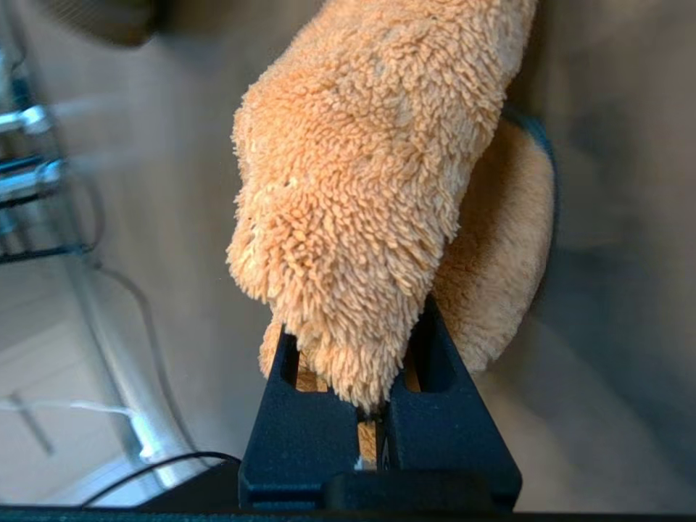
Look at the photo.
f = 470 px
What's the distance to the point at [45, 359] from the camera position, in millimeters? 2018 millimeters or so.
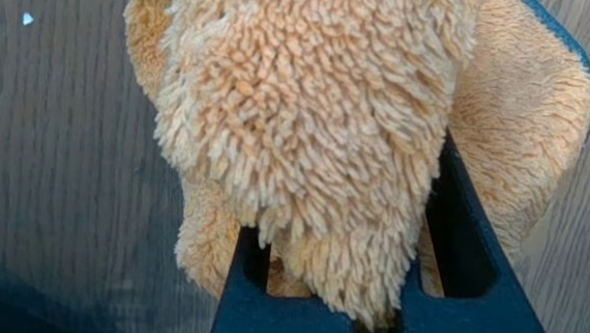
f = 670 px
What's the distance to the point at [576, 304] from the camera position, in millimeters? 502 millimeters or so.
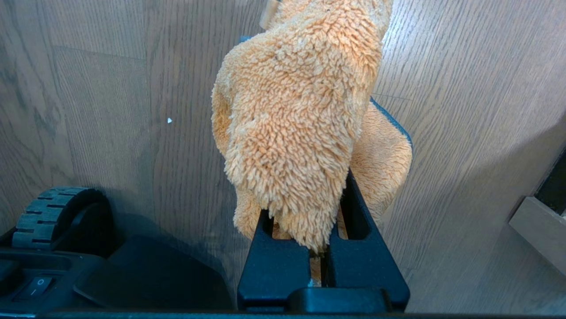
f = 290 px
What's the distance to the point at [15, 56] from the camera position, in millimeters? 392 millimeters or so.
